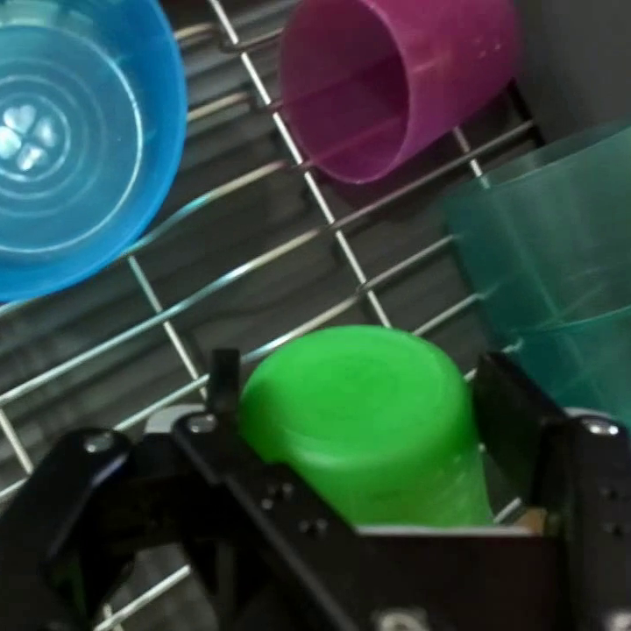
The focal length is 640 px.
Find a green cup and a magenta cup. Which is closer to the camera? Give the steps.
Green cup: at (566, 220), depth ≈ 24.1 cm
Magenta cup: at (367, 67), depth ≈ 30.2 cm
Compare the depths: 24.1 < 30.2
Closer: green cup
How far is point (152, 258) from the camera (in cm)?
28.3
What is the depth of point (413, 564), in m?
0.090
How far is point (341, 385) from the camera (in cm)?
15.5
